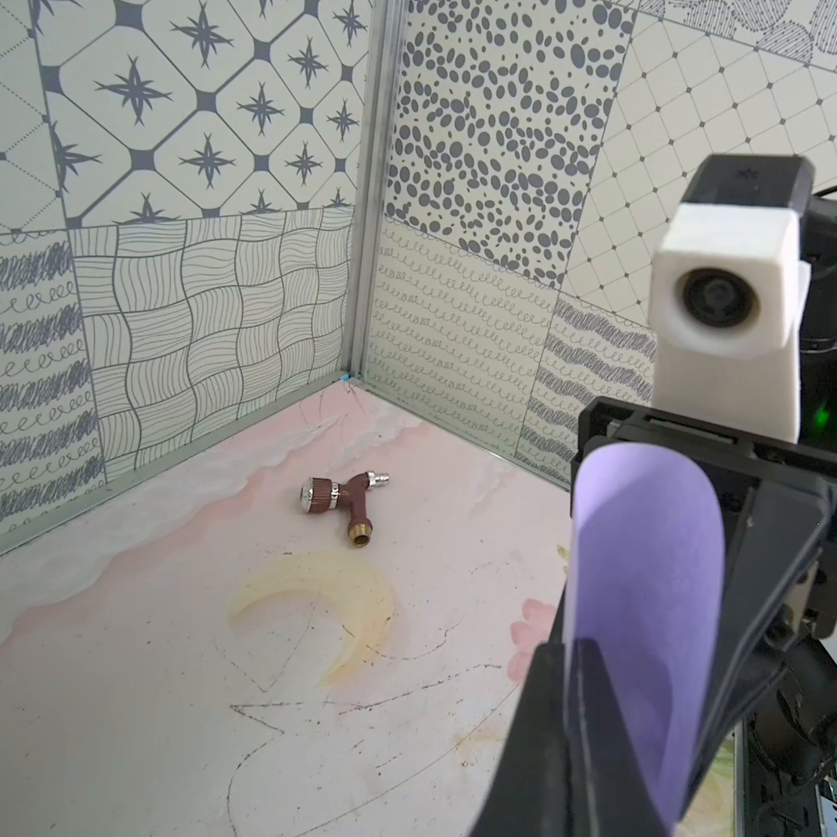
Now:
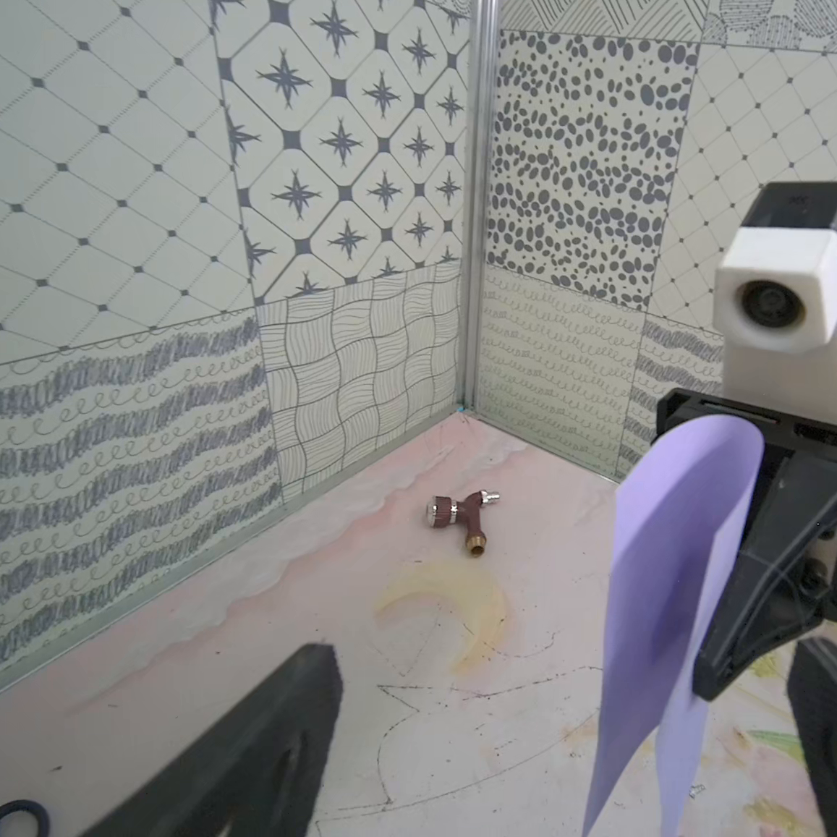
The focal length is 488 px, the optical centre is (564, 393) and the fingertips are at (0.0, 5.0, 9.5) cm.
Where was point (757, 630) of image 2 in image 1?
[732, 702]
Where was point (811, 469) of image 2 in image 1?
[780, 501]
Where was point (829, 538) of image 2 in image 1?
[803, 582]
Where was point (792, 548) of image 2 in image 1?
[771, 601]
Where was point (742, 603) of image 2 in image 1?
[722, 673]
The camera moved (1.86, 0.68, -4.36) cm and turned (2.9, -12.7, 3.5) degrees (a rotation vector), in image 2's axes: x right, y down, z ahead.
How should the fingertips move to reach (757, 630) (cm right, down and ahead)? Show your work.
Same point in image 1: (732, 702)
Lens distortion: small
Corrected for the turn = (732, 702) rotated by (-2.9, 12.7, -3.5) degrees = (898, 762)
Disparity in x = 898 - 757 = 141 px
Pixels from centre = 898 - 564 = 334 px
Depth = (focal length * move right - pixels from centre * move ahead) / disparity = (488 * 1.86 - 334 * (-4.36)) / 141 = (907.68 - (-1456.24)) / 141 = 2363.92 / 141 = 16.8 cm
Right of the camera ≈ 6.7 cm
Down from the camera ≈ 7.7 cm
From the fingertips = (right, down, depth) - fingertips = (6.7, 7.7, 16.8) - (0.0, 5.0, 9.5) = (6.7, 2.7, 7.3) cm
Between the fingers? no
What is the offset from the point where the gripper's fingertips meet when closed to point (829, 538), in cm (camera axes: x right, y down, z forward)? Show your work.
Same point in image 1: (803, 582)
Lens distortion: small
Corrected for the turn = (803, 582) rotated by (-2.9, 12.7, -3.5) degrees = (979, 622)
Disparity in x = 979 - 829 = 150 px
Pixels from centre = 979 - 564 = 415 px
Depth = (focal length * move right - pixels from centre * move ahead) / disparity = (488 * 1.86 - 415 * (-4.36)) / 150 = (907.68 - (-1809.4)) / 150 = 2717.08 / 150 = 18.1 cm
Right of the camera ≈ 9.9 cm
Down from the camera ≈ 5.0 cm
From the fingertips = (right, down, depth) - fingertips = (9.9, 5.0, 18.1) - (0.0, 5.0, 9.5) = (9.9, 0.0, 8.6) cm
Between the fingers? no
